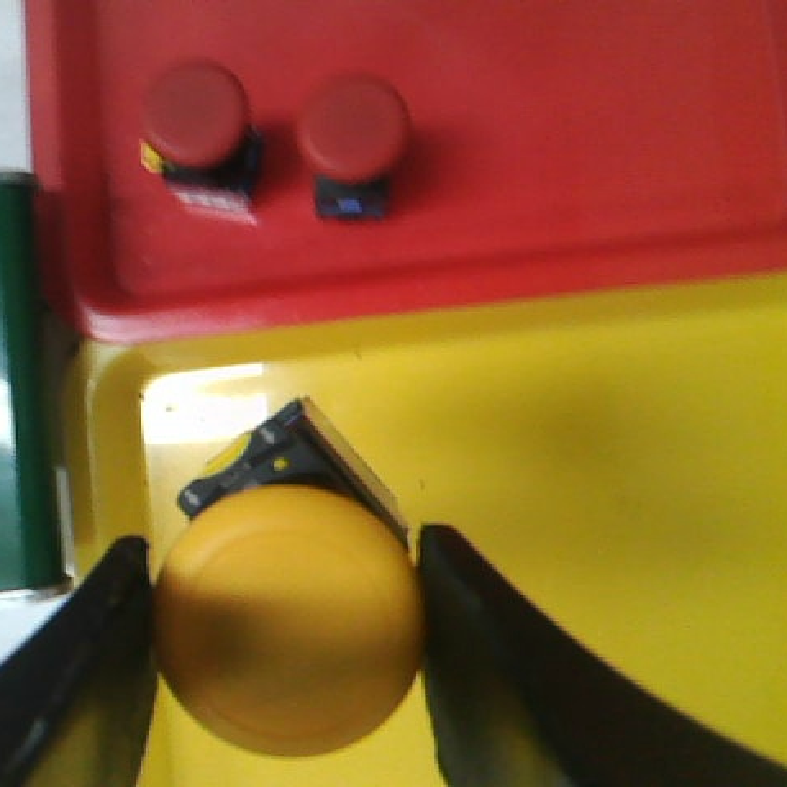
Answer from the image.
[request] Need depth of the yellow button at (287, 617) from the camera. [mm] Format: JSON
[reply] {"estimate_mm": 100}
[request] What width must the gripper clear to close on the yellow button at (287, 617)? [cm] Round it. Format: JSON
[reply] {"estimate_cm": 3}
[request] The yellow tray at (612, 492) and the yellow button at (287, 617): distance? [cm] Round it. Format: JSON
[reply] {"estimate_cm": 27}
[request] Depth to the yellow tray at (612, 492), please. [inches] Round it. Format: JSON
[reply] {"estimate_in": 13}
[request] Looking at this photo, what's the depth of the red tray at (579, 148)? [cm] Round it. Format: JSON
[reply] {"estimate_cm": 34}
